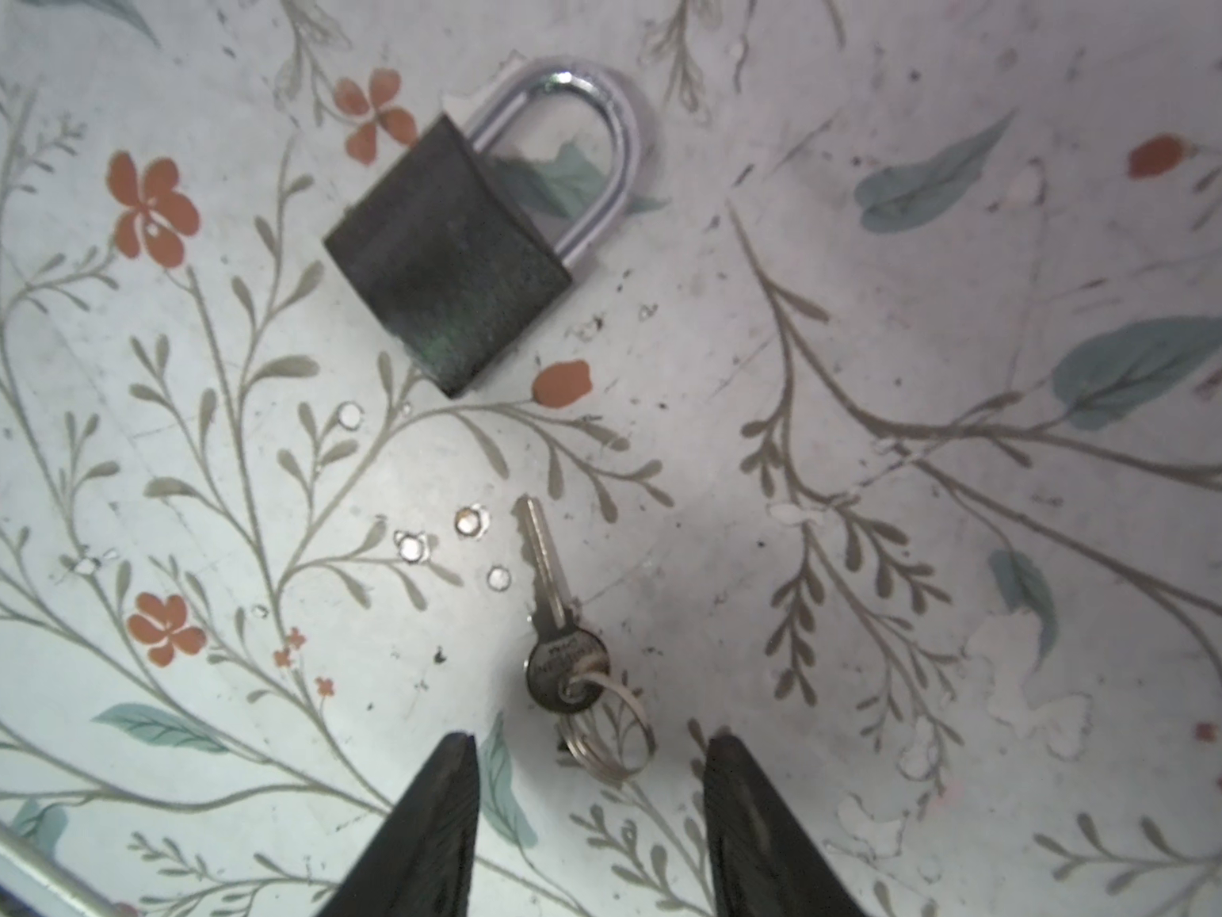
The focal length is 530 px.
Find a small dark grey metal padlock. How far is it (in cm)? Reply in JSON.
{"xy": [441, 252], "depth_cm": 8.3}
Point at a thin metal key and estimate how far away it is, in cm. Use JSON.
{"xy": [567, 651], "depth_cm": 10.4}
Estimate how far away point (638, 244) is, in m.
0.092
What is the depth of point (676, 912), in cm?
11.1
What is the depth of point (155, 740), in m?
0.115
